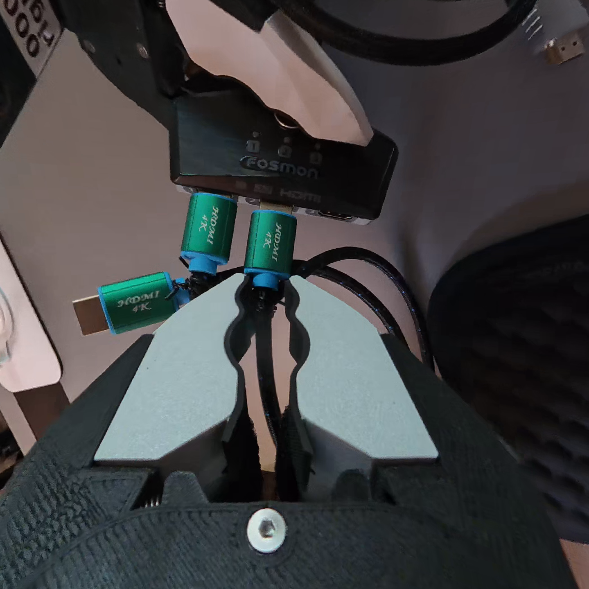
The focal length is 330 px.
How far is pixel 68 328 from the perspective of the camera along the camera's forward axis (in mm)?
356

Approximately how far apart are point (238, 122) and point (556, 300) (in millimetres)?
173

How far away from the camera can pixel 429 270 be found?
0.208 metres

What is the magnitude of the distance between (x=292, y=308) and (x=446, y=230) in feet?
0.407

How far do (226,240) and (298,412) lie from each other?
0.082 meters

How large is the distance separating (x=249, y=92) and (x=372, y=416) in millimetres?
135

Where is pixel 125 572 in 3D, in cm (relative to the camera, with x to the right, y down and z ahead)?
(-2.3, 3.8, 4.3)

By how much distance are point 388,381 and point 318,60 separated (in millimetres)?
114

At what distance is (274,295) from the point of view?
0.136 metres

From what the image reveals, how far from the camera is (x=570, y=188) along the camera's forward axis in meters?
0.175

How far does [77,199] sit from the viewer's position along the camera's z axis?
29.8 centimetres

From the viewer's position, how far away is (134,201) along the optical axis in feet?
0.900

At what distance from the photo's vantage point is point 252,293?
133 mm

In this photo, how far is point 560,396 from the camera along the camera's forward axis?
0.184 metres

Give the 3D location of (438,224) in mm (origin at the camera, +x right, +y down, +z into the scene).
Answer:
(82, -41, 200)

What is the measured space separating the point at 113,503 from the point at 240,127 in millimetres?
133

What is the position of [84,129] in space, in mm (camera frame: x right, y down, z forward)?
(-181, -142, 273)

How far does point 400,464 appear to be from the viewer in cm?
6.3
